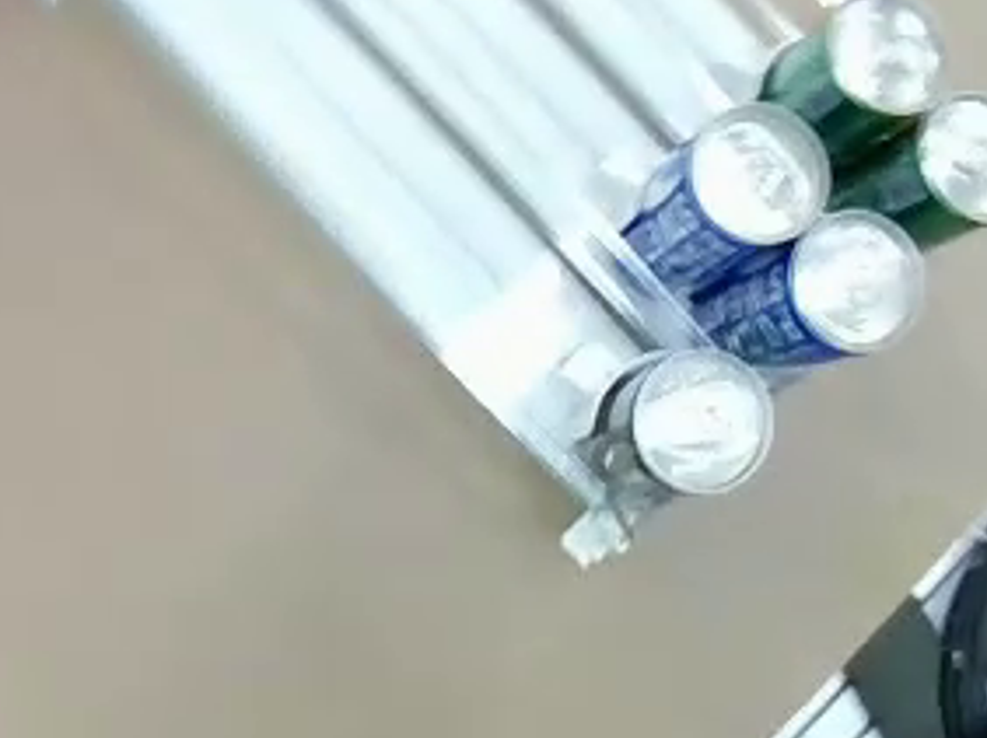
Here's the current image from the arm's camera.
Tell me how far it is between the green can located at (957, 176) and the Pepsi can located at (736, 187). Report lengths in millimeters. No need to be exact. Digits only.
=> 91
How far is the Pepsi can located at (736, 187) from where the picture was taken (millimeters)? No need to be exact. Digits only.
=> 430
Am I right that the Pepsi can located at (736, 187) is wider than 100 millimetres?
=> No.
